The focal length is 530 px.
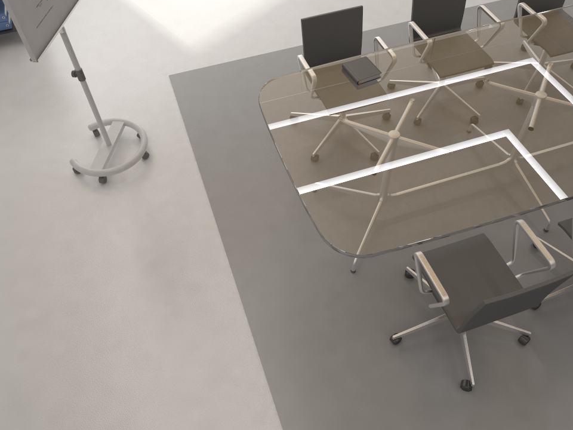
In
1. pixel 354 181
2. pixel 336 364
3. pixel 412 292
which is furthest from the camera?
pixel 412 292

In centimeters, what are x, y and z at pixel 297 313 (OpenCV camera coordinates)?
(6, 55, 295)

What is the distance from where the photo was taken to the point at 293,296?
3.02m

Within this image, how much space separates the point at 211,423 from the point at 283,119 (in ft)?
5.24

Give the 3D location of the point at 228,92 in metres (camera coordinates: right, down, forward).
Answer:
(-0.45, -0.95, 4.12)

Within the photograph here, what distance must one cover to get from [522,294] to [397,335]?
81 cm

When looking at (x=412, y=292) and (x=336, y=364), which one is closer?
(x=336, y=364)

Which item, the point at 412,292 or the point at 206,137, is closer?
the point at 412,292

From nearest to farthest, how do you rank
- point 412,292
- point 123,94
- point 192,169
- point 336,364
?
1. point 336,364
2. point 412,292
3. point 192,169
4. point 123,94

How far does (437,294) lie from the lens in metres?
2.52

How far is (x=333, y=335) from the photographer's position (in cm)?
286

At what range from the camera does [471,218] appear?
7.95 ft

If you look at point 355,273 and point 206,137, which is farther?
point 206,137

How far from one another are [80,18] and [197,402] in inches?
148

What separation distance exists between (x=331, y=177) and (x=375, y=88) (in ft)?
2.37

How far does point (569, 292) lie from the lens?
298 centimetres

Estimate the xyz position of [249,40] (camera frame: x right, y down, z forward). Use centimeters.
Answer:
(-32, -150, 454)

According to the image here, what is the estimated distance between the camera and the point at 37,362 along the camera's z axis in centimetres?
283

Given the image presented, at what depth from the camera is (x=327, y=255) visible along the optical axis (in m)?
3.18

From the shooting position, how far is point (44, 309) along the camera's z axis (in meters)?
3.02

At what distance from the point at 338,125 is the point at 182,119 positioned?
1.57 m

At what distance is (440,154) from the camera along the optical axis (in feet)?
8.77

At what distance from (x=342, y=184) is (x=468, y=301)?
0.81 m
